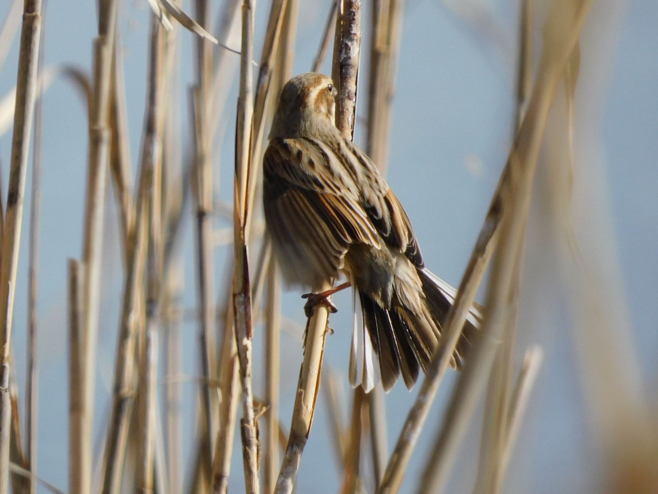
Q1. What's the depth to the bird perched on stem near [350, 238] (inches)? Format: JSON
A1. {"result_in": 17.4}

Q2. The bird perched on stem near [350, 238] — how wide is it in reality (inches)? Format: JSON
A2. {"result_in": 2.2}

